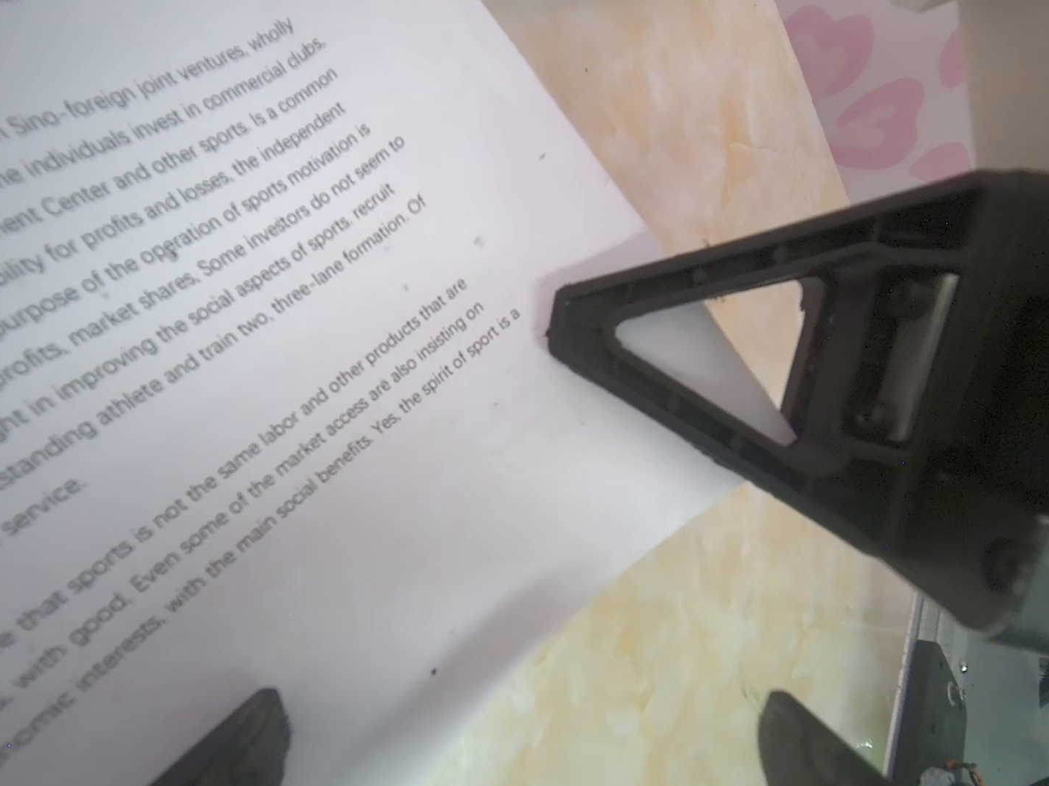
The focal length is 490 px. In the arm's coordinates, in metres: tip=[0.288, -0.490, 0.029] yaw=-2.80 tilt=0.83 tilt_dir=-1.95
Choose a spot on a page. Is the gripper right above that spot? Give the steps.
Page: pixel (224, 452)
Spot straight below the gripper: (447, 683)
Gap right in the picture ≈ -0.048 m
Gap up in the picture ≈ 0.048 m
Picture right, in the arm's axes = (cos(yaw), sin(yaw)) = (cos(-2.80), sin(-2.80)) = (-0.942, -0.335)
Picture up, in the arm's axes = (-sin(yaw), cos(yaw)) = (0.335, -0.942)
Move = gap right · picture right + gap up · picture up = -0.048 · (-0.942, -0.335) + 0.048 · (0.335, -0.942) = (0.061, -0.029) m
Target = tip + move = (0.288, -0.490) + (0.061, -0.029) = (0.349, -0.519) m
Distance to move = √(0.061² + (-0.029)²) = 0.068 m
Lined up (within 0.02 m)? 0.068 ≥ 0.02, so no
